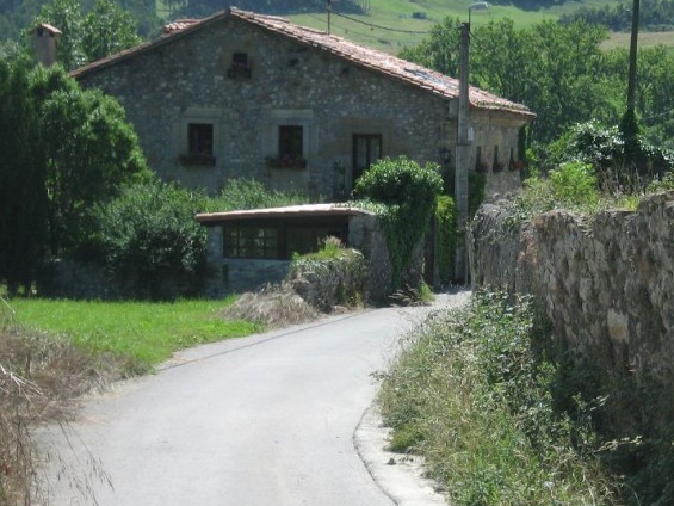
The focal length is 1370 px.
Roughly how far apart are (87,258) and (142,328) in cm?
1140

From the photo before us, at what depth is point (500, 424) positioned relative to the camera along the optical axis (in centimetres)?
1174

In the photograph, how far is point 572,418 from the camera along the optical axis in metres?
11.1

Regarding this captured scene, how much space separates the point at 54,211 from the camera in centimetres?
3412

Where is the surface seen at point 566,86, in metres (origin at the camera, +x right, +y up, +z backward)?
(13.14, 9.55, -78.70)

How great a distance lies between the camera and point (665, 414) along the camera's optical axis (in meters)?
9.57

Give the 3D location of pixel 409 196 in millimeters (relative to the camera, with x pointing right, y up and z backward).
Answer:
(1839, 1428, -34713)

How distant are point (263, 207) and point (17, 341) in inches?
895

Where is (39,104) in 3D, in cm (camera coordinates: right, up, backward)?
(-715, 357, -3400)

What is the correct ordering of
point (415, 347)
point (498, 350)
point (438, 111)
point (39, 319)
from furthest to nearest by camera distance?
1. point (438, 111)
2. point (39, 319)
3. point (415, 347)
4. point (498, 350)

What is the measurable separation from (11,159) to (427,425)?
22.0 m

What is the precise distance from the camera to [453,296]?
33564 millimetres

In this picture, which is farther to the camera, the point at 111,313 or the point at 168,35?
the point at 168,35

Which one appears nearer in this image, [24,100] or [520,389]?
[520,389]

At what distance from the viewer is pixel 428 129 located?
39701mm

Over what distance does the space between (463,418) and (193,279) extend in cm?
2093

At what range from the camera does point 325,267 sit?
29.1 m

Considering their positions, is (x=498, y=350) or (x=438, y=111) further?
(x=438, y=111)

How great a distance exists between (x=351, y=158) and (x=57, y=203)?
31.7ft

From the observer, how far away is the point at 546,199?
14.8 m

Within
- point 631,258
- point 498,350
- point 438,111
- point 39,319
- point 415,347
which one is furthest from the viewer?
point 438,111

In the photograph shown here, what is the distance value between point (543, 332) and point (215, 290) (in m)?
19.9

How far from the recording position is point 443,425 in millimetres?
12372
